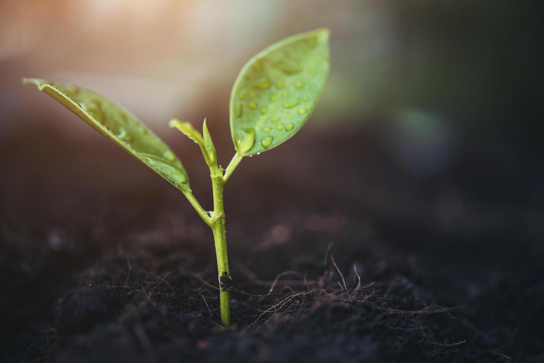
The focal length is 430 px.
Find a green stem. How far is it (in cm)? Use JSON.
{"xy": [221, 244], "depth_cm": 10.6}
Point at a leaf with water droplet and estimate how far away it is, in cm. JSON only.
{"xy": [117, 127], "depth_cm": 11.9}
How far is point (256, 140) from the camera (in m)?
0.110
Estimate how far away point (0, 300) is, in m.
0.147
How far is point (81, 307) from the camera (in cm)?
9.8
